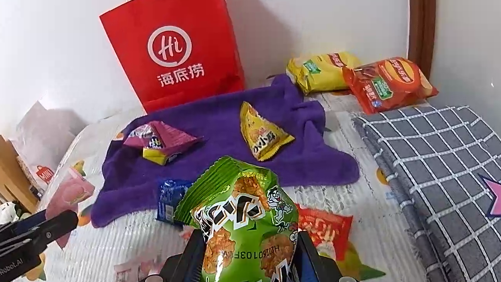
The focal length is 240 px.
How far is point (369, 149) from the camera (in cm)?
31.3
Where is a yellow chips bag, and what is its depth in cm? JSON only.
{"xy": [264, 138], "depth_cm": 32.8}
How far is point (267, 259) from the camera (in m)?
0.093
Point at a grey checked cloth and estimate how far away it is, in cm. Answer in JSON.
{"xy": [434, 173], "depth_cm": 23.5}
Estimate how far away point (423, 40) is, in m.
0.416
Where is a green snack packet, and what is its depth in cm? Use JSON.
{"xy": [247, 220], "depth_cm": 9.5}
